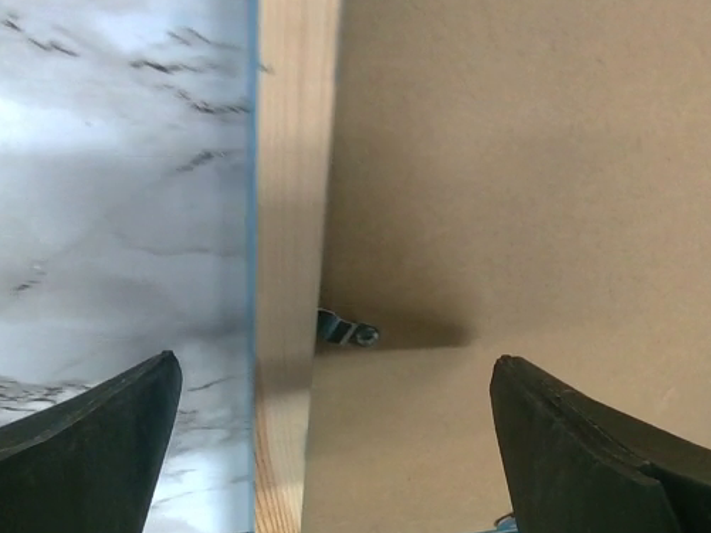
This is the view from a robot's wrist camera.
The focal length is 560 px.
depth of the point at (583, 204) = 150 mm
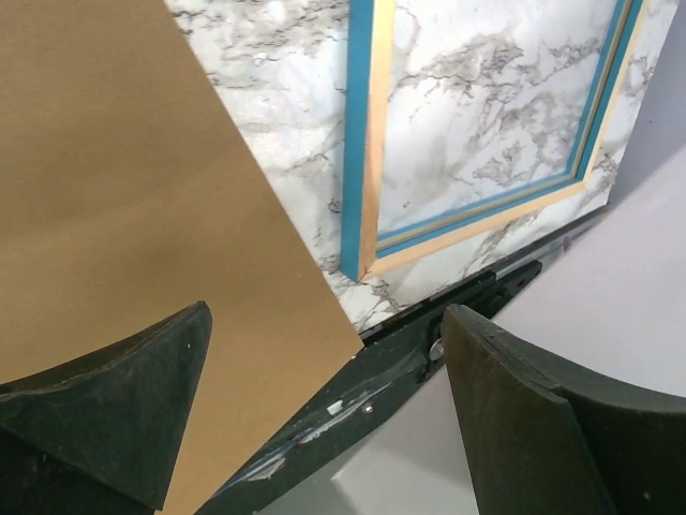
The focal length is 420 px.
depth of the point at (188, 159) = 200 mm
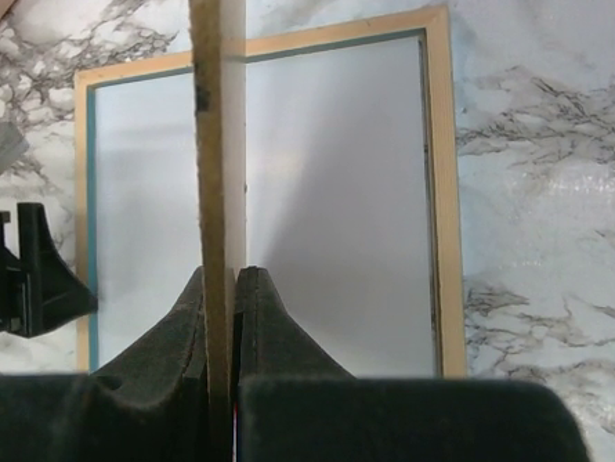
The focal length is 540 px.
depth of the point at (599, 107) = 377 mm
